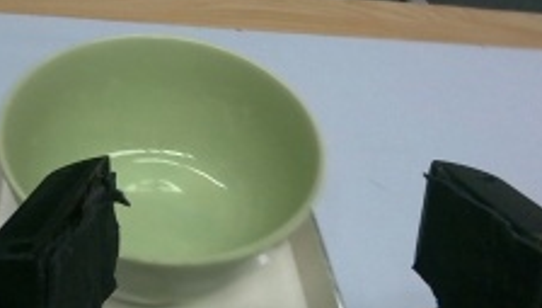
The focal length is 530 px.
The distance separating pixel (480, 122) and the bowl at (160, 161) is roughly 22.0 centimetres.
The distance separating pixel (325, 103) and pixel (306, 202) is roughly 16.4 centimetres.
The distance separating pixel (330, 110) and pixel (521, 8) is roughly 192.5 centimetres.
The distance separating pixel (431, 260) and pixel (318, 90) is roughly 25.6 centimetres.
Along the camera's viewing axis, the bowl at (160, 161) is 25.4 centimetres out.
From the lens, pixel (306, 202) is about 18.2 centimetres away.
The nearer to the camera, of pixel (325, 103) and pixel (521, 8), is pixel (325, 103).
